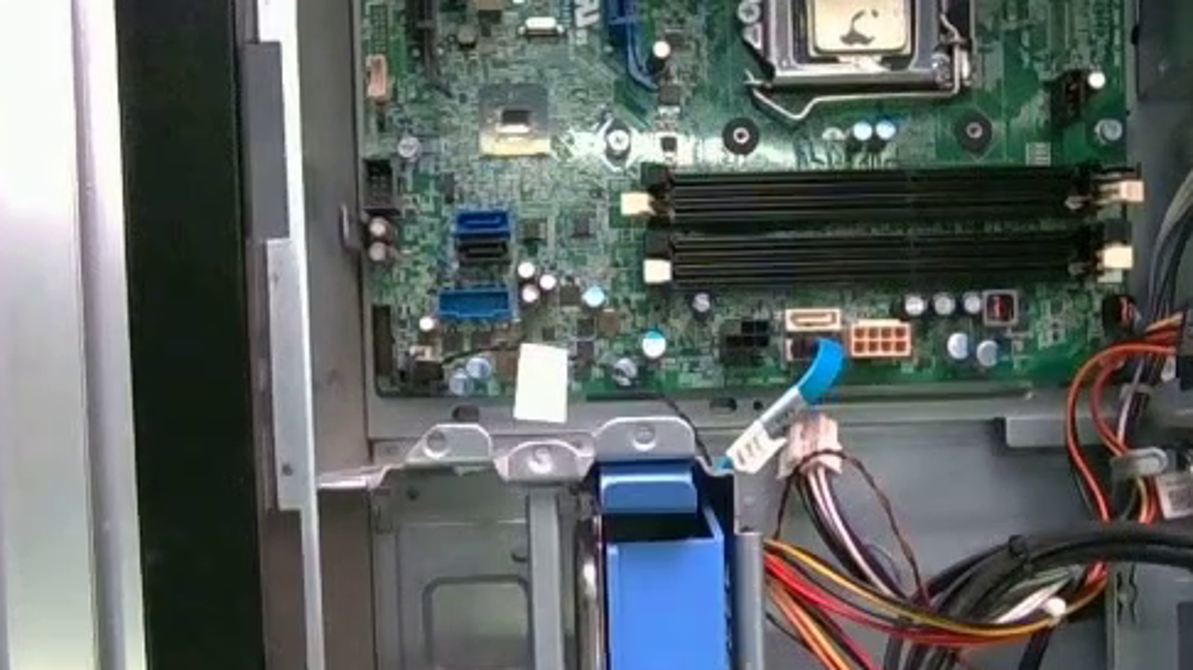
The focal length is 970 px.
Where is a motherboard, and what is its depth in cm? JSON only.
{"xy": [703, 123], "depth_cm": 31.2}
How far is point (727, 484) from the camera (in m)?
0.183
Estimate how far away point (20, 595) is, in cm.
33.0
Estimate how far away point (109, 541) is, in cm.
33.1
